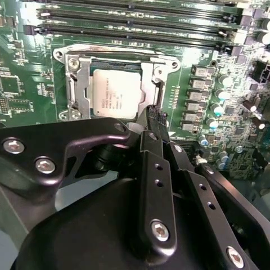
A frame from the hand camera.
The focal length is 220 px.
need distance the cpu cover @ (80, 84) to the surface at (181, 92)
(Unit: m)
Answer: 0.088 m
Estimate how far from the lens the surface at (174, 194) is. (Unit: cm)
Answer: 9.7 cm
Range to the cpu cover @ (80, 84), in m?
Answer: 0.185 m
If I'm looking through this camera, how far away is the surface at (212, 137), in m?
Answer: 0.219 m
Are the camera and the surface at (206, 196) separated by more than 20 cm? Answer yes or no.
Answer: no
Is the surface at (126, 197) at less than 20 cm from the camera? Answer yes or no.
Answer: yes
